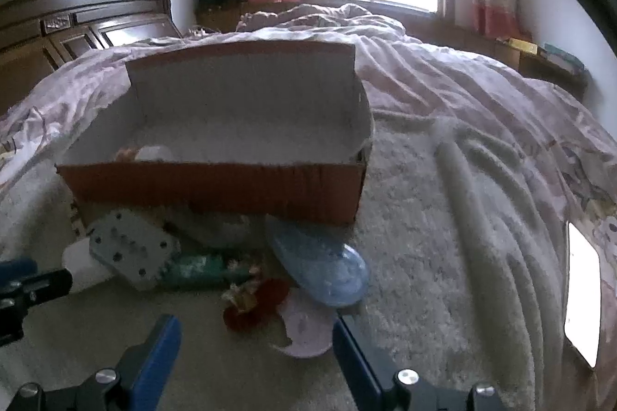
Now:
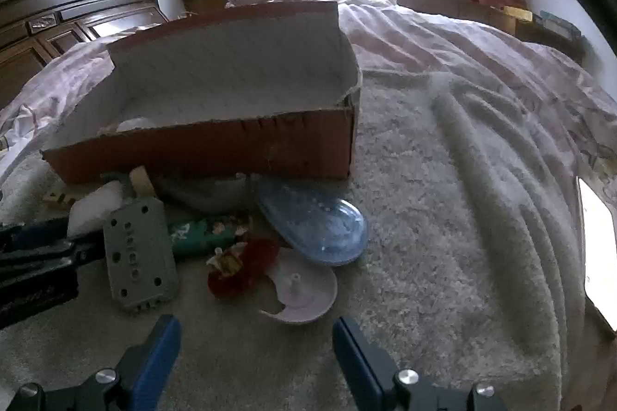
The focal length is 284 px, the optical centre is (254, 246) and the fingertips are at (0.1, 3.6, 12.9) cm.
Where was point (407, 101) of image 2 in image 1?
[412, 146]
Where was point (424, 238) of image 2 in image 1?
[418, 284]
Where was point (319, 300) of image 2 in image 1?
[323, 338]
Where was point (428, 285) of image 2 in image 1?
[419, 327]
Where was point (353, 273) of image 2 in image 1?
[353, 314]
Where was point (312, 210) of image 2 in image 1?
[321, 255]
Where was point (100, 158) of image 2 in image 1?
[114, 180]
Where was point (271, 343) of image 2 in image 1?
[278, 374]
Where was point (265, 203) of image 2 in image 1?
[277, 244]
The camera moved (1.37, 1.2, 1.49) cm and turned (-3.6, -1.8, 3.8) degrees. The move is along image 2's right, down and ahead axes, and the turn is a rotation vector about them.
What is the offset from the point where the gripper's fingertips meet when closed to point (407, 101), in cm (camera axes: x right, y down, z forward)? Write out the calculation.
In image 1: (412, 146)
Lens distortion: too large to triangulate
Depth by eye ≈ 21.8 cm
Right of the camera ≈ 14.8 cm
Down from the camera ≈ -14.0 cm
Offset = (right, down, depth) - fingertips = (14.8, -14.0, 21.8) - (0.1, 3.6, 12.9) = (14.7, -17.6, 8.9) cm
Between the fingers? no
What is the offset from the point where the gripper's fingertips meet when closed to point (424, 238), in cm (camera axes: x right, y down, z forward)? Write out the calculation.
In image 1: (418, 284)
Lens distortion: too large to triangulate
Depth by eye ≈ 14.3 cm
Right of the camera ≈ 9.9 cm
Down from the camera ≈ -0.5 cm
Offset = (right, down, depth) - fingertips = (9.9, -0.5, 14.3) - (0.1, 3.6, 12.9) = (9.8, -4.1, 1.4) cm
Between the fingers? no
